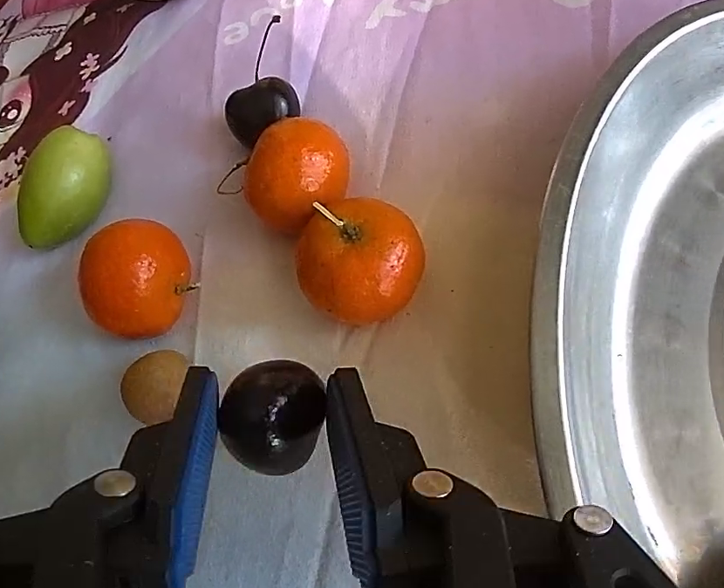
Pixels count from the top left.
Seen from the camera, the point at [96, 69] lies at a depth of 239 mm.
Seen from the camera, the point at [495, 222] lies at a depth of 163 mm.
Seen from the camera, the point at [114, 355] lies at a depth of 175 mm.
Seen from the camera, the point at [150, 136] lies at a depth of 211 mm.
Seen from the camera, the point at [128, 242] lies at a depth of 156 mm.
